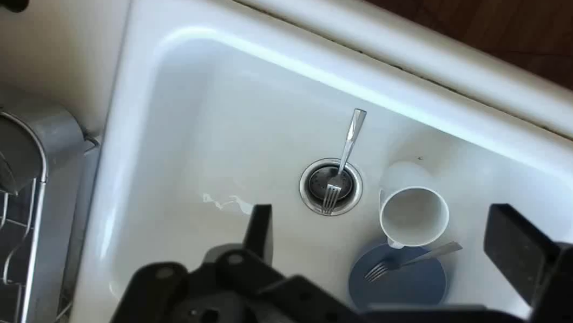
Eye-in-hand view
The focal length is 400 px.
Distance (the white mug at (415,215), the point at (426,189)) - 64 millimetres
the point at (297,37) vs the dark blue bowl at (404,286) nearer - The point at (297,37)
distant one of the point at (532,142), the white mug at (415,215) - The white mug at (415,215)
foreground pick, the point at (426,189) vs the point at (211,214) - The point at (426,189)
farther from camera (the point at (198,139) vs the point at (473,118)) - The point at (198,139)
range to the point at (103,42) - 464 millimetres
